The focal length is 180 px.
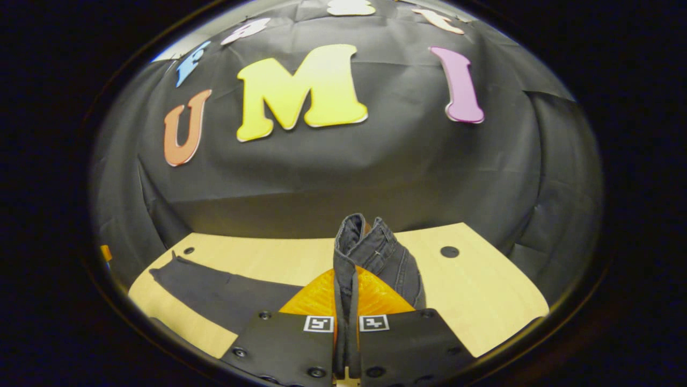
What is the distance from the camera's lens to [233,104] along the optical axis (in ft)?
1.580

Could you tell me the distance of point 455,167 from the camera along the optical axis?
526mm

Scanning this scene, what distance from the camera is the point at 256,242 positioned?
65.9 centimetres

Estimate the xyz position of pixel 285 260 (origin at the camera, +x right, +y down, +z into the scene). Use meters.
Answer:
(-0.203, 0.248, 0.536)

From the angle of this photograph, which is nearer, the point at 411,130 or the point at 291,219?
the point at 411,130

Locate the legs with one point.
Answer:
(225, 293)

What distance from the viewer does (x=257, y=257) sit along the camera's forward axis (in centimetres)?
55.0

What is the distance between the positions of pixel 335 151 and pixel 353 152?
5.7 cm

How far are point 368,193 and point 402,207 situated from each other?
14.3 centimetres

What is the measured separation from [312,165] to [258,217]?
12.93 inches

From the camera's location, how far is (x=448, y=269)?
1.286ft

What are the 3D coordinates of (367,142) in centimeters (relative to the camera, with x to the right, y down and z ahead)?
(7.4, -19.7, 51.4)

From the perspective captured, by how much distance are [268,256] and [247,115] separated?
60.1 cm

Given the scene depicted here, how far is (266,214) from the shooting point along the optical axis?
2.036ft

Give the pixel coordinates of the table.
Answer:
(483,290)

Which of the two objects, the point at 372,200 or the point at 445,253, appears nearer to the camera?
the point at 445,253

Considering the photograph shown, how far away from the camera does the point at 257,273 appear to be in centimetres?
46.1

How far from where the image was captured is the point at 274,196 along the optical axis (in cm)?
58.5
